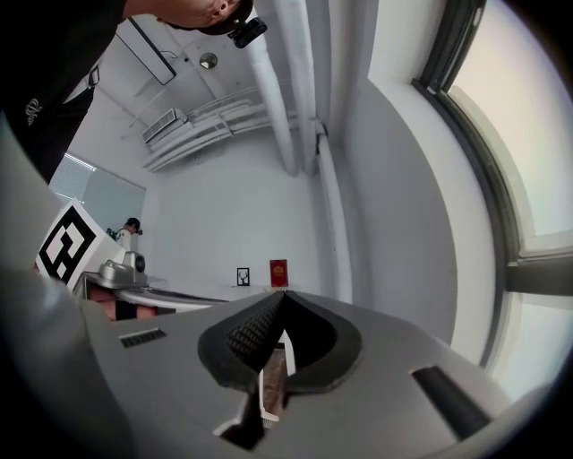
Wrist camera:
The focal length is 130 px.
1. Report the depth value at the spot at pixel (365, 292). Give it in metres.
That's 0.836 m.
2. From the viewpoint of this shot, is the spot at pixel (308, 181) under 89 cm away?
no
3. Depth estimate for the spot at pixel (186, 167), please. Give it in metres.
It's roughly 2.038 m from the lens.
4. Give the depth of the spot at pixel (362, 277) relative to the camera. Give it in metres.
The camera is 0.887 m from the spot at pixel (362, 277).
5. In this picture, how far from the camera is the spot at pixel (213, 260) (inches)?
That's 61.0 in.
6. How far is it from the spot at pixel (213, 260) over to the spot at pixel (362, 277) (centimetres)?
Approximately 161.0 cm.
